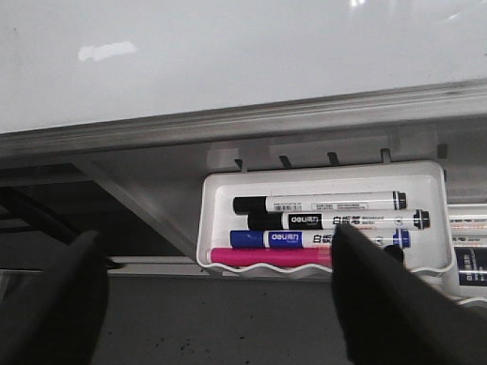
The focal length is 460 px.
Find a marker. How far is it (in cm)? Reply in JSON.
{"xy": [369, 200], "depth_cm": 37.5}
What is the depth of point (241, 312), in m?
1.079
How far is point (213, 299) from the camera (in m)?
1.121
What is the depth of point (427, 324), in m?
0.071
